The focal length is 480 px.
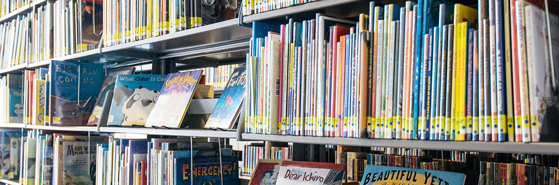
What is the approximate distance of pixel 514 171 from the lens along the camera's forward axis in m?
1.72

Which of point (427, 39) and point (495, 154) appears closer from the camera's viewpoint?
point (427, 39)

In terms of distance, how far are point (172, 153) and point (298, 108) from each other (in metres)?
0.64

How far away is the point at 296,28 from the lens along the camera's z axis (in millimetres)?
1234

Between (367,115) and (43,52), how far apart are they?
6.70ft

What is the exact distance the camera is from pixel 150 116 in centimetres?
179

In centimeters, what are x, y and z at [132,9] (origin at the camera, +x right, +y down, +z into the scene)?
(-57, -32, 187)

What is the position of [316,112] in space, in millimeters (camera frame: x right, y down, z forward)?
(90, 49, 1168)

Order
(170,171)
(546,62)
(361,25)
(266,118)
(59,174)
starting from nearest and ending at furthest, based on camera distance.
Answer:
(546,62) < (361,25) < (266,118) < (170,171) < (59,174)

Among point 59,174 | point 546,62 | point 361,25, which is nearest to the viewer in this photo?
point 546,62

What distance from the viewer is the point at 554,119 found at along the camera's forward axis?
0.86 metres

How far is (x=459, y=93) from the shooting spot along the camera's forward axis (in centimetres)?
91

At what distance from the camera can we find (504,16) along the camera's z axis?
0.85 metres

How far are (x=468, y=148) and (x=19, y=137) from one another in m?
2.82

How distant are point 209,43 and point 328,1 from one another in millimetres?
792

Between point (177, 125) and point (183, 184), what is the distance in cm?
21

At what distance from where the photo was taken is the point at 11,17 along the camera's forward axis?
3033 millimetres

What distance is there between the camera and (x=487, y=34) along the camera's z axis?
875 millimetres

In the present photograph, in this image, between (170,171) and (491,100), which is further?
(170,171)

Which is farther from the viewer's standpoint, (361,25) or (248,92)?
(248,92)

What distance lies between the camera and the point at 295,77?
122 cm

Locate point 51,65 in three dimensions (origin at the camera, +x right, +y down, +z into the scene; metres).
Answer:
(-1.07, -0.13, 2.25)

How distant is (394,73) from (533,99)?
0.28 metres
